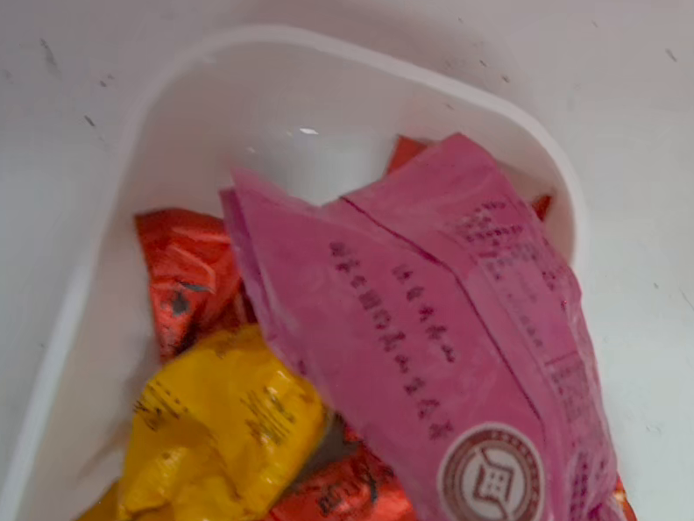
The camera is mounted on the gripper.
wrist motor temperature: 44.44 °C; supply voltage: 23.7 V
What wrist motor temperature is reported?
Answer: 44.44 °C
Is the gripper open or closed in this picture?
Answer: No gripper can be seen in the picture, so it's not possible to tell whether it is open or closed.
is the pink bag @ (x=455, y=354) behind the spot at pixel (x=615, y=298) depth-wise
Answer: No.
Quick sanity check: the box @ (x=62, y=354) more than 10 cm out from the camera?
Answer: Yes.
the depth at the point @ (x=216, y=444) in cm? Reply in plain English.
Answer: Maybe 23.1 cm.
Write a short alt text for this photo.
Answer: Colourful crumpled food-style packets lie in a white plastic container on a white surface.
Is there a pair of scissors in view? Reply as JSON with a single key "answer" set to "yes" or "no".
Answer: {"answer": "no"}
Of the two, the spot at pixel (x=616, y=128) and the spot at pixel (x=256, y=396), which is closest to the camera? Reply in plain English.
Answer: The spot at pixel (x=256, y=396) sits closer.
